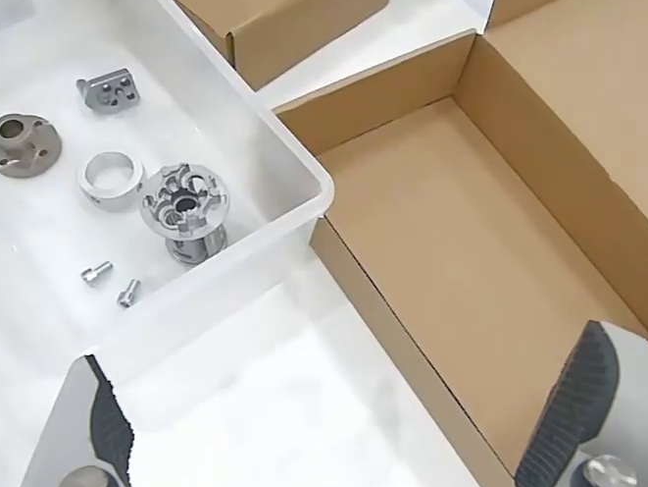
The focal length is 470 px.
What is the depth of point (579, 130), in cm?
36.9
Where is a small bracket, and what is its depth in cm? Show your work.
Position in the image: (110, 89)
Opposite edges: (83, 100), (135, 87)
Span in the image = sqrt((135 - 83)^2 + (100 - 87)^2) = 54 px
Actual span ≈ 4.3 cm
Distance = focal length * actual span / span in the image = 470 * 4.3 / 54 = 37.4 cm
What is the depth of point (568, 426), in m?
0.085
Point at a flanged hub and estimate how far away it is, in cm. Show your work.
Position in the image: (23, 149)
Opposite edges: (23, 114), (23, 179)
Span in the image = 179 - 114 = 65 px
Actual span ≈ 5.1 cm
Distance = focal length * actual span / span in the image = 470 * 5.1 / 65 = 36.9 cm
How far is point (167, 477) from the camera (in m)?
0.303
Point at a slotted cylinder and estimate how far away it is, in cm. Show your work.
Position in the image: (186, 209)
Opposite edges: (158, 234), (222, 184)
Span in the image = sqrt((222 - 158)^2 + (234 - 184)^2) = 81 px
Actual span ≈ 5.3 cm
Distance = focal length * actual span / span in the image = 470 * 5.3 / 81 = 30.8 cm
